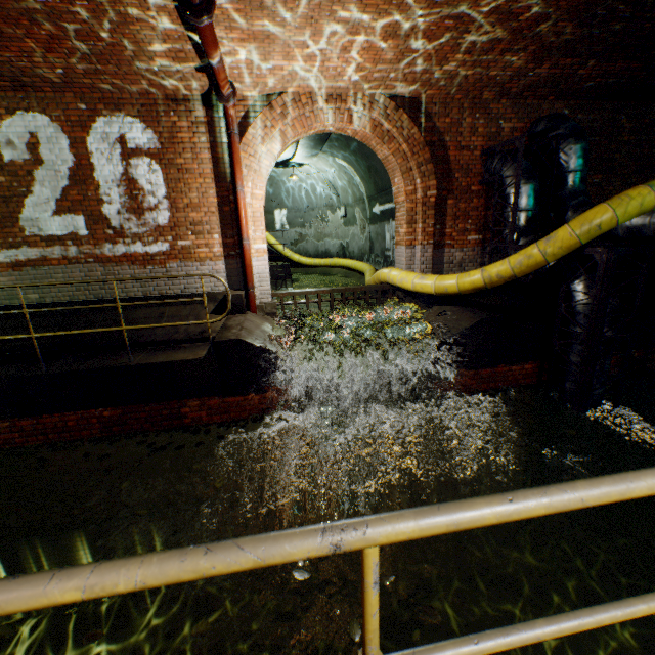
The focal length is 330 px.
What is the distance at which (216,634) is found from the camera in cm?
569

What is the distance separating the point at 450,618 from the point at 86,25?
11.1 m

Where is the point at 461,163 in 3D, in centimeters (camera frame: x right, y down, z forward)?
(300, -369, 735)

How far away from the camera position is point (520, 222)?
663 cm

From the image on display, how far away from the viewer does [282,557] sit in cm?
55

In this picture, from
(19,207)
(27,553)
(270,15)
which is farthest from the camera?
(19,207)

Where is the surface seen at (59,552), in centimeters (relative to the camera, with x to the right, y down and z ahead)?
(-475, 399, 582)

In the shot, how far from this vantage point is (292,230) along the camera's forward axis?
54.2ft

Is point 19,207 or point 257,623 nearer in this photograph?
point 257,623

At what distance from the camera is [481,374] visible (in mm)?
6246

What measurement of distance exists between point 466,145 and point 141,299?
781 cm

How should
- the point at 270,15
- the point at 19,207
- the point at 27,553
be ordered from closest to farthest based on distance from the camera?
the point at 270,15, the point at 27,553, the point at 19,207

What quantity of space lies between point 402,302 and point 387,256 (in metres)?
3.53

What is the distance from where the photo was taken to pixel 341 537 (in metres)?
0.57

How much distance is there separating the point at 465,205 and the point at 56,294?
29.8 feet

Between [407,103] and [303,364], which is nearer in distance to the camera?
[303,364]

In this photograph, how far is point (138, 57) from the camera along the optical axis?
5238 mm

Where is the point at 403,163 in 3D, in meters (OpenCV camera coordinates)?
(1.67, -3.60, 7.17)

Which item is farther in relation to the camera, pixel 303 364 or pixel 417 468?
pixel 417 468

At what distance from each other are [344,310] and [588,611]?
7414mm

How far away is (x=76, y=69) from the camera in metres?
5.38

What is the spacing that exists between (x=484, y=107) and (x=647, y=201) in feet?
13.2

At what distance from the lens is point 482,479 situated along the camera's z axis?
6.96m
